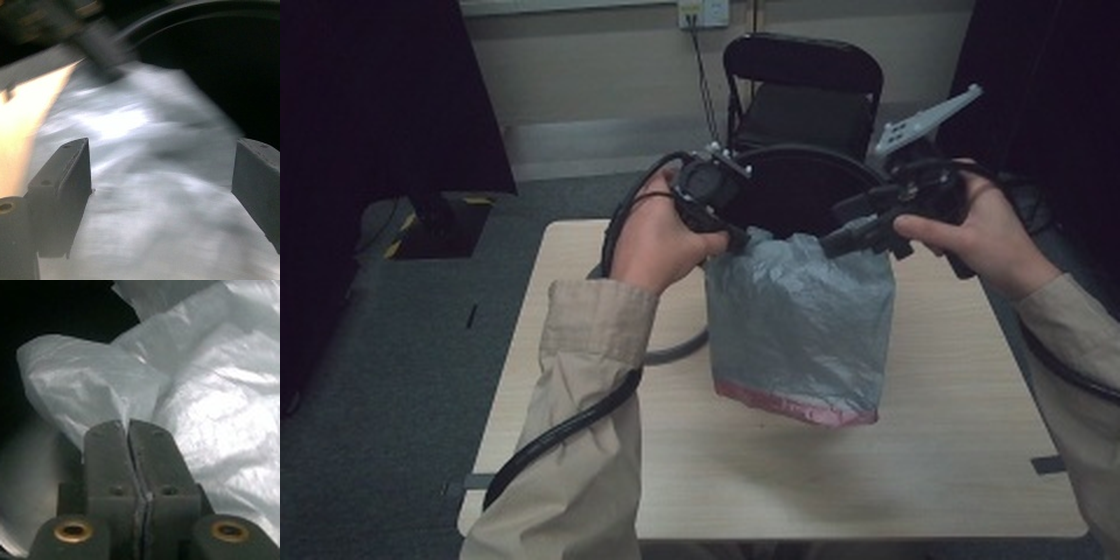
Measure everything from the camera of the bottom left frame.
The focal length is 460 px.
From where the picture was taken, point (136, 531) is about 8 centimeters away.
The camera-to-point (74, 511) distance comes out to 9 centimeters.
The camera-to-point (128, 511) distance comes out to 8 centimeters.
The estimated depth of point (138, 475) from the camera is 9 centimeters.
